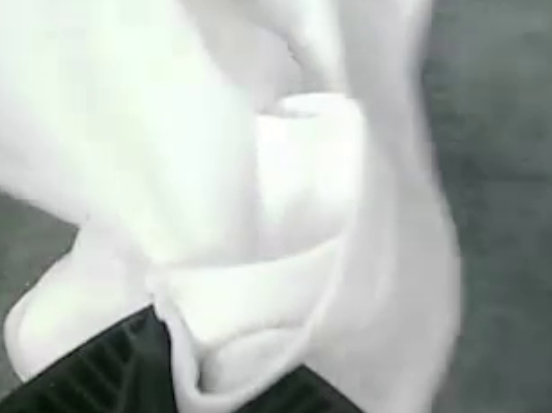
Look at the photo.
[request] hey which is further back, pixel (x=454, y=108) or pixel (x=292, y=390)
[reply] pixel (x=454, y=108)
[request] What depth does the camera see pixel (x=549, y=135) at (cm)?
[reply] 27.0
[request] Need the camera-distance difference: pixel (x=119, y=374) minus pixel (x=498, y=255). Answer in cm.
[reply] -16.3
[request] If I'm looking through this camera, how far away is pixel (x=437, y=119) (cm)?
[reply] 26.2
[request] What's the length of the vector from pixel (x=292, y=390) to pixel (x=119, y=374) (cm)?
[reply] 2.4
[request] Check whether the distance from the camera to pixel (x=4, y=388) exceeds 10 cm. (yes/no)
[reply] Yes.
